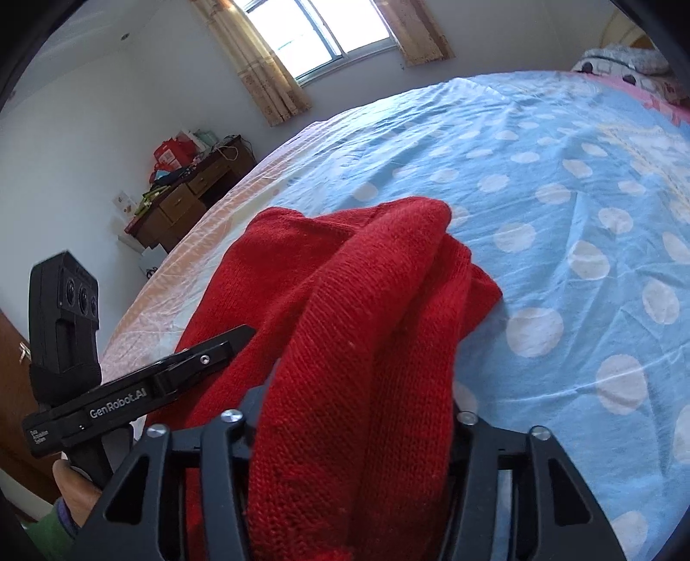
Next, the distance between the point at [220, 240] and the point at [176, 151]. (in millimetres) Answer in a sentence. That's roughly 2004 mm.
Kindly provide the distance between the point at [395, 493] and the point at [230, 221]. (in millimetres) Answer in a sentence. That's roughly 481 mm.
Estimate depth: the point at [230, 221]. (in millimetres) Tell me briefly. Approximately 438 mm.
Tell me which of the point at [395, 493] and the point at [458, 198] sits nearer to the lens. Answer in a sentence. The point at [395, 493] is closer.
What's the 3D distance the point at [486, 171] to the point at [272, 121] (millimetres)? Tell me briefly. Close to 2057 mm.
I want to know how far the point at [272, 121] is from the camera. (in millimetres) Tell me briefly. Depth: 1685 mm.
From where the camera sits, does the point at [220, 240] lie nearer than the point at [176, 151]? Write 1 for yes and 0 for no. 1
